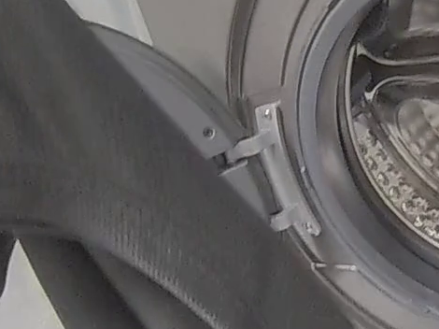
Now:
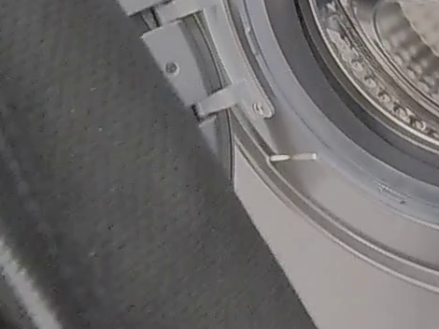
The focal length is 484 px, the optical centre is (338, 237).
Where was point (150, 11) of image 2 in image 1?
[222, 155]
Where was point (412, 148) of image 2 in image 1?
[434, 259]
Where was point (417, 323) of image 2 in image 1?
out of view
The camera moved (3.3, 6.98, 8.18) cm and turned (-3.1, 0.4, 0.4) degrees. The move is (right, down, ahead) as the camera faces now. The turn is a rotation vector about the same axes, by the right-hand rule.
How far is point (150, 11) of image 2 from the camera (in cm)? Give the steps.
Match in image 1: (222, 155)
Lens distortion: too large to triangulate
Estimated depth ≈ 31.1 cm
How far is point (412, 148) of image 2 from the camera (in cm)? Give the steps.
Match in image 1: (434, 259)
Lens distortion: small
Without the rotation = (434, 259) rotated by (3.1, -0.4, -0.4) degrees = (430, 232)
Disparity in y = 232 − 148 = 84 px
Pixels from centre = 232 − 237 = -5 px
Depth = (focal length × move down − pixels from centre × move ahead) / disparity = (484 × 6.98 − (-5) × 8.18) / 84 = (3378.32 − (-40.9)) / 84 = 3419.22 / 84 = 40.7 cm
